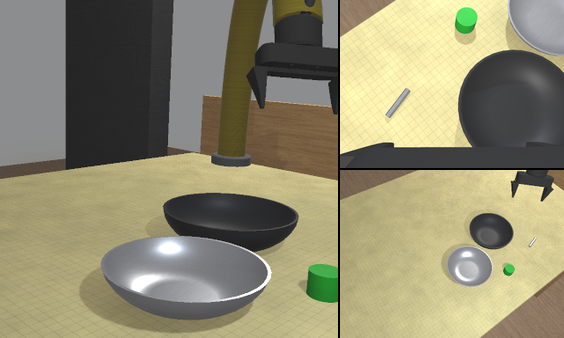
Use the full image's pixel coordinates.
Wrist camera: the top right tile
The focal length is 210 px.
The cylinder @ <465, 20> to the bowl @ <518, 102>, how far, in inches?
5.9in.
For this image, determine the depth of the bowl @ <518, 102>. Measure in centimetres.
32.8cm.
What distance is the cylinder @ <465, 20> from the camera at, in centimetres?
33.3cm.
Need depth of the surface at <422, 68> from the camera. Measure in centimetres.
33.5cm.
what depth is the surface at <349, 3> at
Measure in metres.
1.326m.
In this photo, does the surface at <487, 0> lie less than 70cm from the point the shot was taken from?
Yes.
